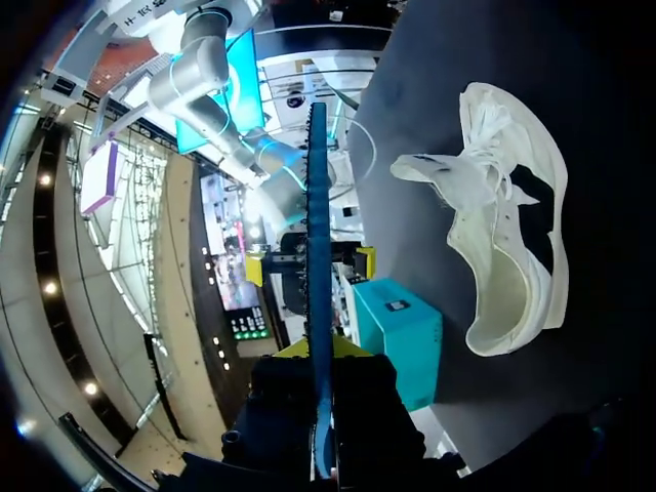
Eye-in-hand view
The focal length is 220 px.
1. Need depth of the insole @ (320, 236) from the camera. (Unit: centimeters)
Maybe 7.6 cm.
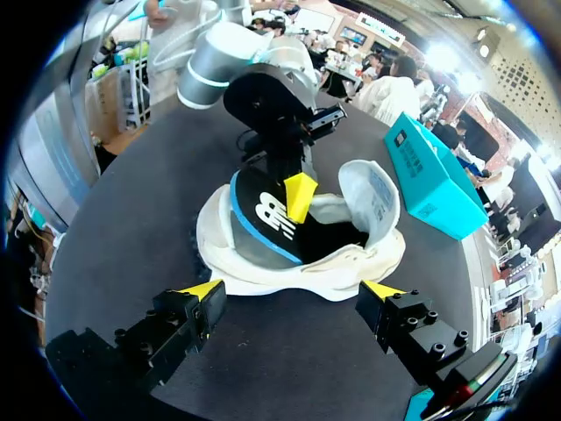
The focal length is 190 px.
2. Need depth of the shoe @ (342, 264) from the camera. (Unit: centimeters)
Maybe 14.5 cm.
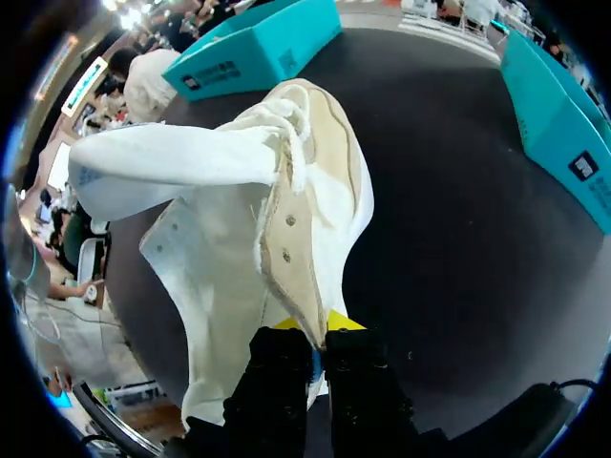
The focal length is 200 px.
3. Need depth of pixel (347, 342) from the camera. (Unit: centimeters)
Maybe 7.8 cm.
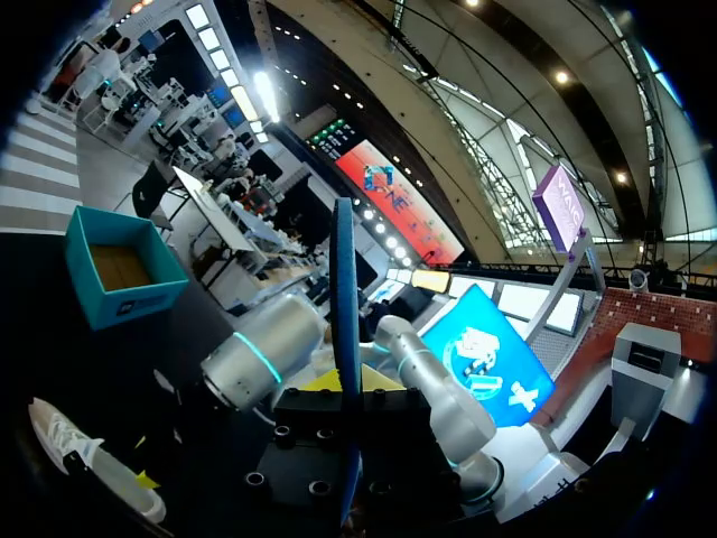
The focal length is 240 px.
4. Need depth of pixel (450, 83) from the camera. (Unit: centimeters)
Maybe 401.0 cm.
